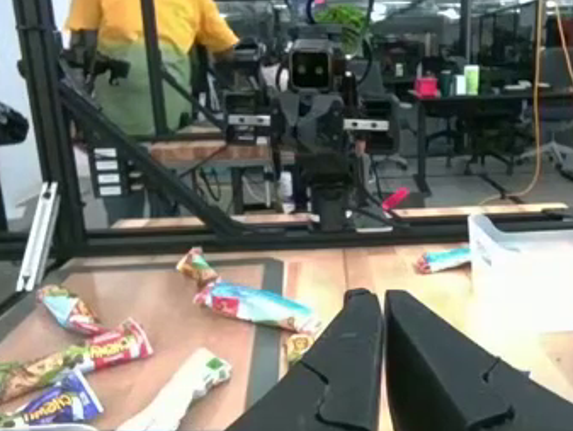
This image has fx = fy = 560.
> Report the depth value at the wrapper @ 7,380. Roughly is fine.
432 mm
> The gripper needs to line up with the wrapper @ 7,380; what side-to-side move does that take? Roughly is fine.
271 mm to the left
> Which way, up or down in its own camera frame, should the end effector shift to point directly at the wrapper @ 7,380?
down
